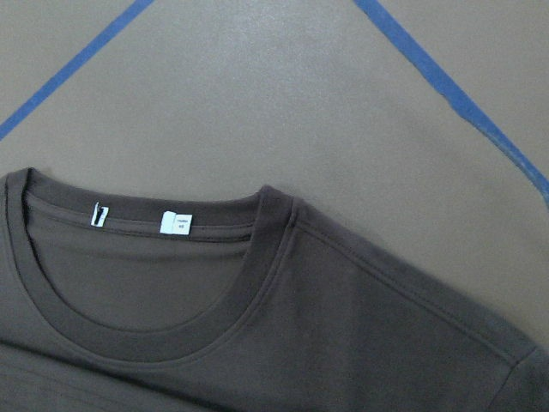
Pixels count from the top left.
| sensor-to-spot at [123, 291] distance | 24.7 centimeters. |
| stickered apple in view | No. |
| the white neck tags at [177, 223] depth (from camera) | 24.4 centimeters. |
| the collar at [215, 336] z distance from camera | 22.8 centimeters. |
